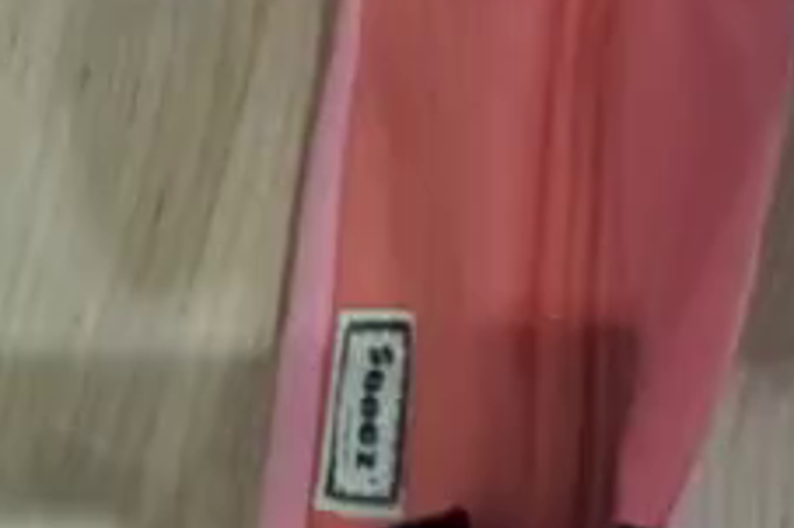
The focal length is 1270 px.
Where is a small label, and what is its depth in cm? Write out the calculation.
Pixel: (365, 438)
Edge pixels: (359, 515), (370, 313)
Span in pixels = √((370 − 359)² + (515 − 313)²) = 202 px
True span ≈ 3.1 cm
Distance = focal length × true span ÷ span in pixels = 1270 × 3.1 ÷ 202 = 19.5 cm
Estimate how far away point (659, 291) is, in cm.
17.9
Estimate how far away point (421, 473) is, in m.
0.187
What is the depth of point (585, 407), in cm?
17.3
